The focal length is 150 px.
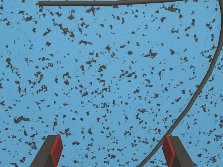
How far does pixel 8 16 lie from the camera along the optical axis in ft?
0.420

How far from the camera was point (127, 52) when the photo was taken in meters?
0.142

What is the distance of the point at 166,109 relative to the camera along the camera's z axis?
0.521 feet

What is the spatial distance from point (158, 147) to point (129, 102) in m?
0.059

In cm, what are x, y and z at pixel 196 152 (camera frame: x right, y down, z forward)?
(9.4, 7.6, 17.4)

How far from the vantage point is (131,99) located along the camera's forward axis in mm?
154

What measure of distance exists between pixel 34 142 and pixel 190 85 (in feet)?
0.549

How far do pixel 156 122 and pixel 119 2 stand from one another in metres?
0.120

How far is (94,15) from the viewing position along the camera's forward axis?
133mm

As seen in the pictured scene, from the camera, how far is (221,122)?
16.7 cm

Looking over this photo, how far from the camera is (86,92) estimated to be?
0.149 m

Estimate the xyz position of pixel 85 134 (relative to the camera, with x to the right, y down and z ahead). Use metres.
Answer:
(-0.027, 0.052, 0.159)

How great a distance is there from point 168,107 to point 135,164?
0.073 metres

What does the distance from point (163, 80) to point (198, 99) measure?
4.4cm

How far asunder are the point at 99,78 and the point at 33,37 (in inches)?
2.68

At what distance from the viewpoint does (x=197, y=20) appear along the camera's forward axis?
0.459 ft

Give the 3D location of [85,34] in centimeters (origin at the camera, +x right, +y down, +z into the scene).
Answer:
(-2.3, -4.3, 13.6)

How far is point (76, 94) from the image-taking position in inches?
5.85
